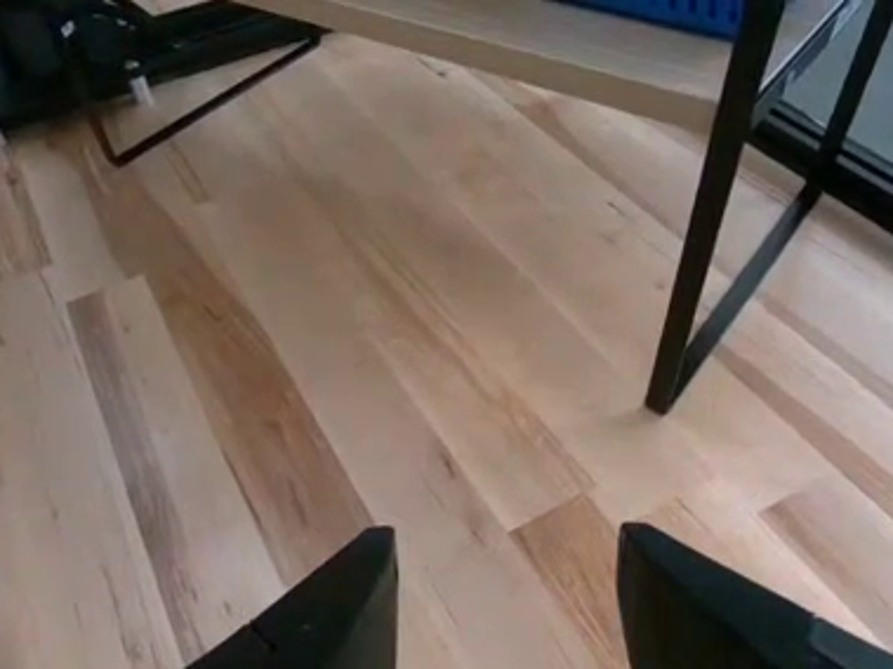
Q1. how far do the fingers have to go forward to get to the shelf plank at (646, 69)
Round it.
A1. About 18 centimeters along the axis.

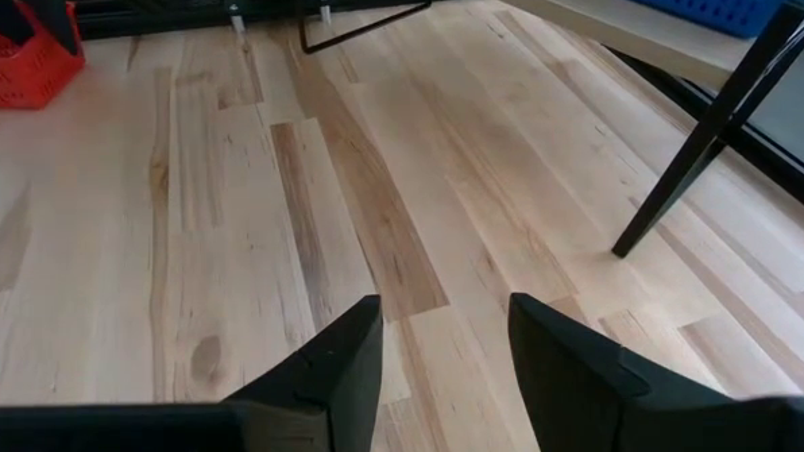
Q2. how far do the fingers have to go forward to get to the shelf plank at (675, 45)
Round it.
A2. About 15 centimeters along the axis.

